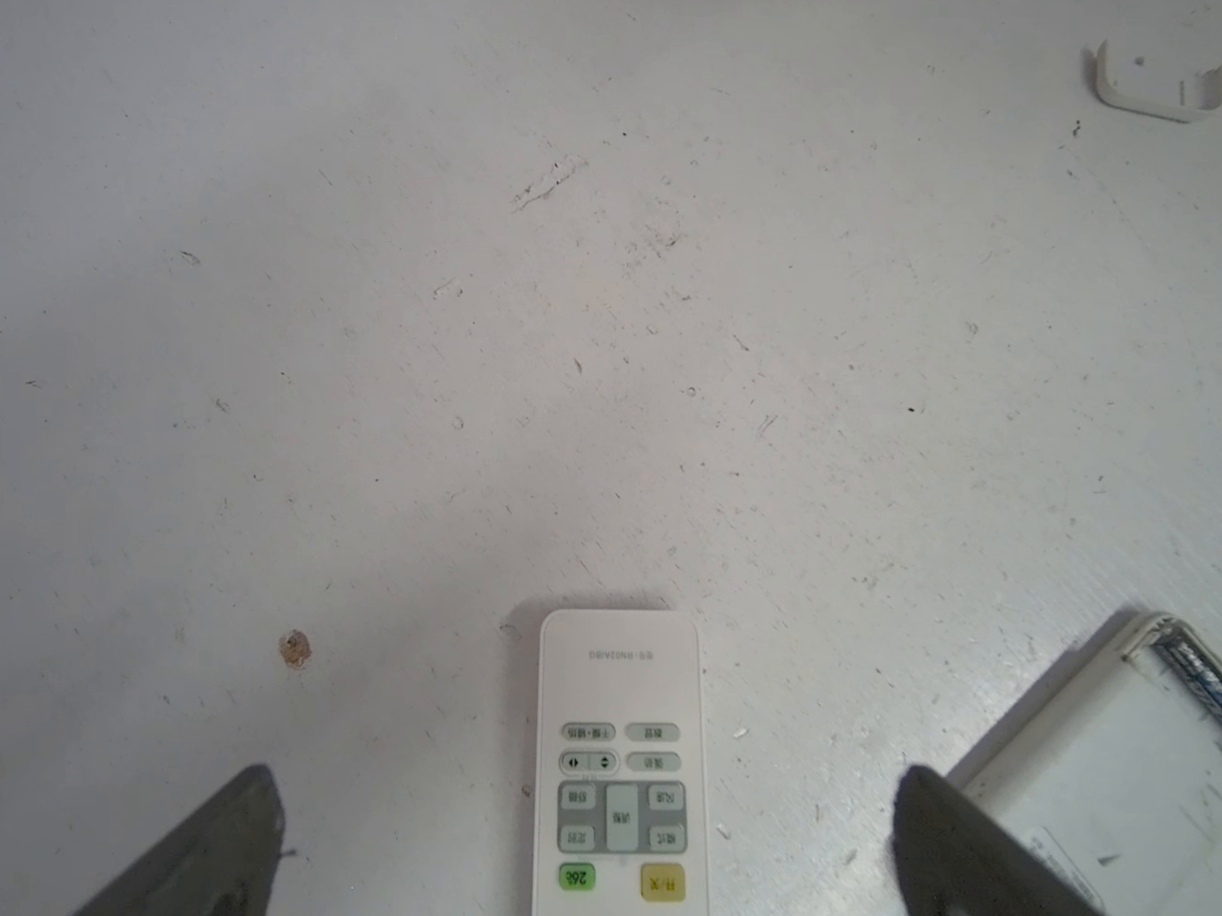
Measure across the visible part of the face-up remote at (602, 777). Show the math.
Physical span: about 5.4 cm
Edges: (534, 777), (705, 777)
Span in the image = 705 - 534 = 171 px
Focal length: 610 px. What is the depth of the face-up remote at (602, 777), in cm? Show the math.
Depth = focal length * physical span / span in the image = 610 * 5.4 / 171 = 19.3 cm
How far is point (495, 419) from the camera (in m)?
0.245
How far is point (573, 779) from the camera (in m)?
0.195
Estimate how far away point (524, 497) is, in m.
0.236
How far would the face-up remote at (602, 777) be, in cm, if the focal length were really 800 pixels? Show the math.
Depth = focal length * physical span / span in the image = 800 * 5.4 / 171 = 25.3 cm
